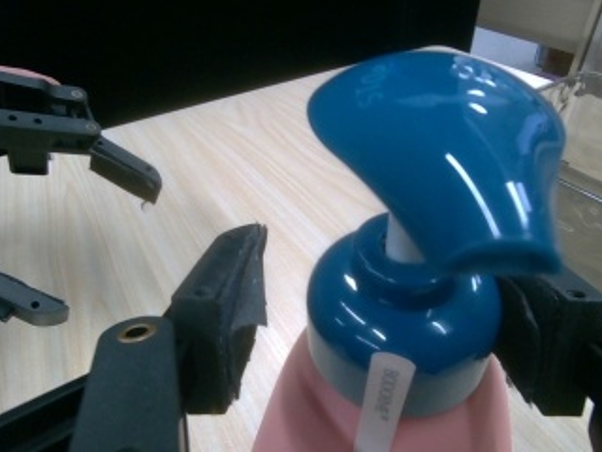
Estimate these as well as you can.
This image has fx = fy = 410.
Prompt: depth check: the spot at [8, 132] beyond the blue collar located at [394, 319]?
Response: yes

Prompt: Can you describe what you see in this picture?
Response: A pink pump bottle with a shiny blue top stands between dark gripper jaws over a light wood-grain table, with another dark gripper at the left and a clear container at the right edge.

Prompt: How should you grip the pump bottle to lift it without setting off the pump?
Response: I should close my jaws around the body or the wide collar below the pump head, and avoid pressing down on the top.

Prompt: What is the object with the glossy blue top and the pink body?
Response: It is a pump dispenser bottle.

Prompt: How far does the camera sit from the spot at [469, 330]? I need it in cm. Tell me briefly.
Response: Around 6.8 centimetres.

